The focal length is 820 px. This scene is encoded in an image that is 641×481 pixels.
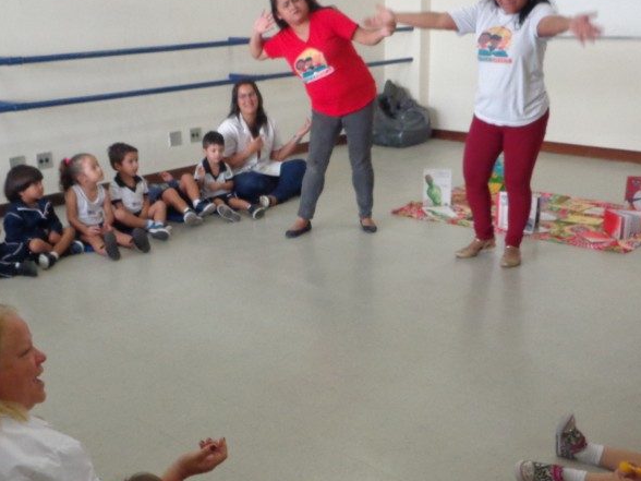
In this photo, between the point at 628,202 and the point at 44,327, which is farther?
the point at 628,202

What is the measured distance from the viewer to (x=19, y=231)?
4.49 m

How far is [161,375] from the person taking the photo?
3103mm

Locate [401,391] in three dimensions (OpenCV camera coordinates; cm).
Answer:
(29, 54, 291)

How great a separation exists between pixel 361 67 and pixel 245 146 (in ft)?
3.99

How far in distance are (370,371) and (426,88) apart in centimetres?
506

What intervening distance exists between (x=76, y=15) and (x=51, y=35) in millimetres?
237

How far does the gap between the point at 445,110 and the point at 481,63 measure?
344 cm

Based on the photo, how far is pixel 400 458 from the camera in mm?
2476

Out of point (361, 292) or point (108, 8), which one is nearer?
point (361, 292)

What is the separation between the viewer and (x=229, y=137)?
220 inches

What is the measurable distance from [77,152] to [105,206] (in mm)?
1241

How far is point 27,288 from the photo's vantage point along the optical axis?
416cm

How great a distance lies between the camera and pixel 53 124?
5.73 meters

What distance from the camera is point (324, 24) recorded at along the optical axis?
4.45 metres

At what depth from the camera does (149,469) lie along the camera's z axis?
247cm

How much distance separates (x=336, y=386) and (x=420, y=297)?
98 centimetres

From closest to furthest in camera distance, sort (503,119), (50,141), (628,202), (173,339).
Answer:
(173,339) < (503,119) < (628,202) < (50,141)

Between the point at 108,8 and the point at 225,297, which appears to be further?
the point at 108,8

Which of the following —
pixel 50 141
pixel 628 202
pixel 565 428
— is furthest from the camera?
pixel 50 141

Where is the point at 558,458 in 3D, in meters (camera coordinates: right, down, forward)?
(0.71, 0.65, 2.44)

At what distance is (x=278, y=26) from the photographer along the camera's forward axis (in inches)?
179

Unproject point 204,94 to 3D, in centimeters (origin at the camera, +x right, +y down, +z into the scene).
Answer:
(-92, -115, 659)
